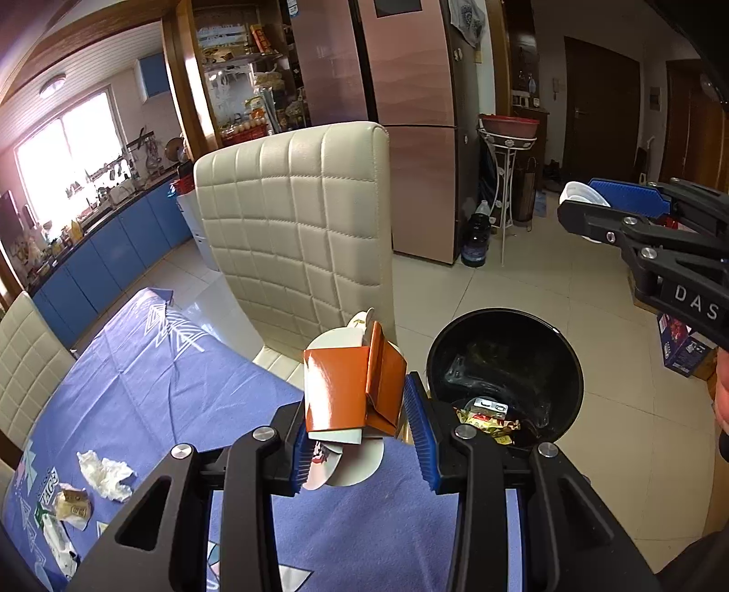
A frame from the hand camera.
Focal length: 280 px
The distance from the camera to the bin at (506, 355) comes out to 44 centimetres.
The estimated depth of the lid at (577, 194) from the camera is 13 centimetres.
The blue tablecloth at (173, 392) and the lid at (577, 194) sit about 43 centimetres from each other.
The blue tablecloth at (173, 392) lies at roughly 27 centimetres from the camera.
Between the cream padded chair at (301, 237) and pixel (541, 238), the one that lies farther from the camera is pixel (541, 238).
The estimated depth of pixel (471, 161) from the camera is 138 centimetres.
The camera depth at pixel (464, 462) is 7 centimetres.
Of pixel (269, 205) and pixel (193, 202), the camera is closer to pixel (269, 205).
